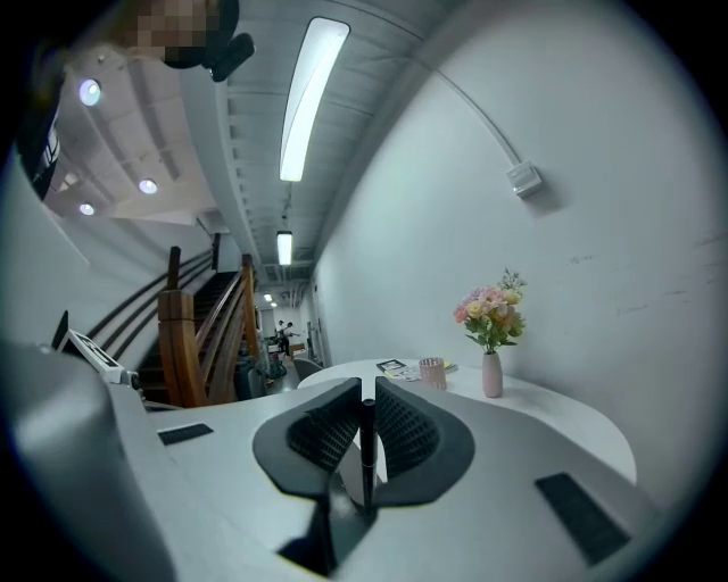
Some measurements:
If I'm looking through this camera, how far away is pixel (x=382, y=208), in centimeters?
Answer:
Looks like 112.0 cm.
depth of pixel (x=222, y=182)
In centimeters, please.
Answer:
118.8 cm from the camera.
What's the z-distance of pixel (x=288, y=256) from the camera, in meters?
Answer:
Estimated at 2.937 m.
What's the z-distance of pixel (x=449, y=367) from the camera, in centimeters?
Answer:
It's roughly 62.3 cm from the lens.
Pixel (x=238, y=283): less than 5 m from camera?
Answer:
yes
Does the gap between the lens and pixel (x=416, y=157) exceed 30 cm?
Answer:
yes
